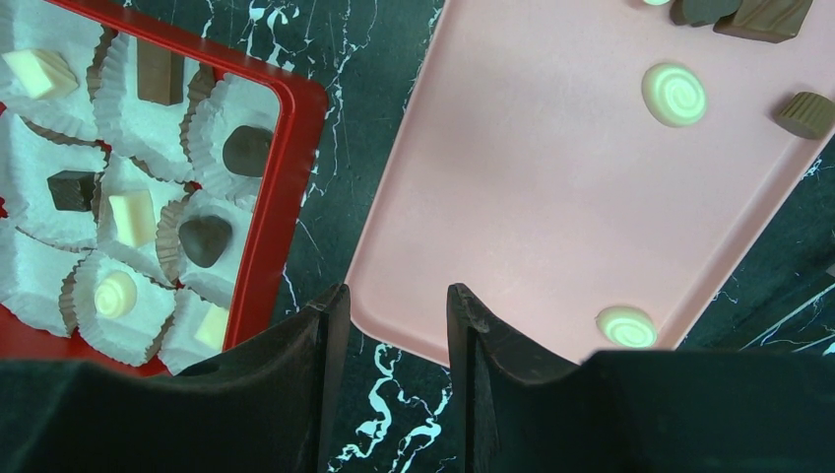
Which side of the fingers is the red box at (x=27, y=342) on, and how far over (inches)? Left 11 inches.
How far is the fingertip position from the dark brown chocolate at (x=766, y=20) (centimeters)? 23 centimeters.
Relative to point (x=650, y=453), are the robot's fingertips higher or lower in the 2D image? Higher.
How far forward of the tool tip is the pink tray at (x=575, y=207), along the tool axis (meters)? 0.10 meters.
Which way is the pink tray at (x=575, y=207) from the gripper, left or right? Right.
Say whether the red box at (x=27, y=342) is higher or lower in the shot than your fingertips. Lower.
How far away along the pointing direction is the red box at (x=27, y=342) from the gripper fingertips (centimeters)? 7 centimeters.
